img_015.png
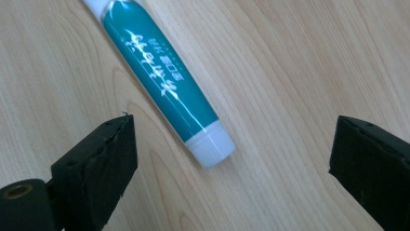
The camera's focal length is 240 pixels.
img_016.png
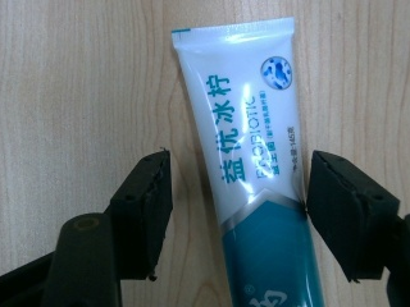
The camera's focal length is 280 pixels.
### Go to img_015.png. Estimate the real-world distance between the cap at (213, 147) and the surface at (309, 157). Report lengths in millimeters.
86 millimeters

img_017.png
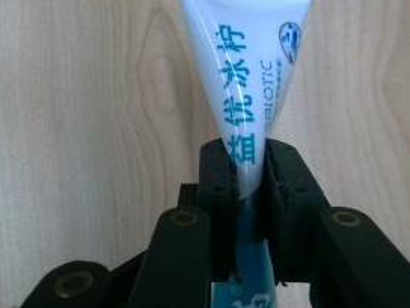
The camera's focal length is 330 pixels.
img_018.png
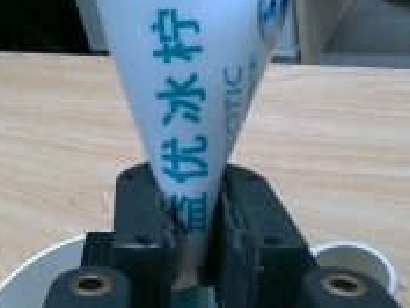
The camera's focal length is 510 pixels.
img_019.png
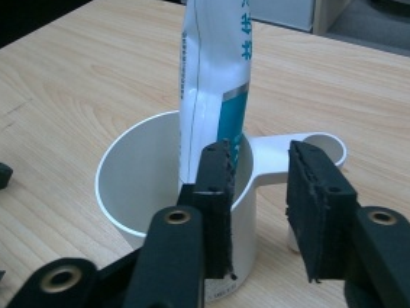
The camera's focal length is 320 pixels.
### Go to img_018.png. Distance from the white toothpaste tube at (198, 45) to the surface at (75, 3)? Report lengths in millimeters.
1620 millimeters

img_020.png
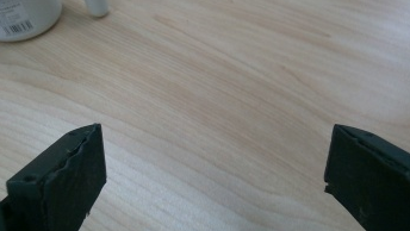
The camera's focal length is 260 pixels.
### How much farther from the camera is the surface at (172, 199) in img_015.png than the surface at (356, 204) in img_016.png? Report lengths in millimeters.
102 millimeters

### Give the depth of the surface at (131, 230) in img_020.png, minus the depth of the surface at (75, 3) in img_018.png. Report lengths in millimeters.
-1442 millimeters

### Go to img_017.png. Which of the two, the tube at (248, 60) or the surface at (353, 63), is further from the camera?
The surface at (353, 63)

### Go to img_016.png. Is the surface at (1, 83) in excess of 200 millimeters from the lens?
No

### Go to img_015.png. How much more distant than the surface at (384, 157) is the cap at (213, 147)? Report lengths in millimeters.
85 millimeters

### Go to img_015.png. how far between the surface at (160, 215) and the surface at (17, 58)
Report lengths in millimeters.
150 millimeters

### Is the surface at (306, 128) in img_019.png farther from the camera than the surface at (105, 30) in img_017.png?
Yes

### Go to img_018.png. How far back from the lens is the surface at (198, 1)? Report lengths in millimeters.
73 millimeters

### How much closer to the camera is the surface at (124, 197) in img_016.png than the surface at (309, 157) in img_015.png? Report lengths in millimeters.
118 millimeters

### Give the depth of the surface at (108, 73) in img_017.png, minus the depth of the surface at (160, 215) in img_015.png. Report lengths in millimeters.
-28 millimeters

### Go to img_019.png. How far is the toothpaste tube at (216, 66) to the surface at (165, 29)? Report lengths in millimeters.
336 millimeters

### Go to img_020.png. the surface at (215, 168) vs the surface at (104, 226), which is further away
The surface at (215, 168)

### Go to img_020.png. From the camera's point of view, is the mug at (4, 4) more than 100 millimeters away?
Yes

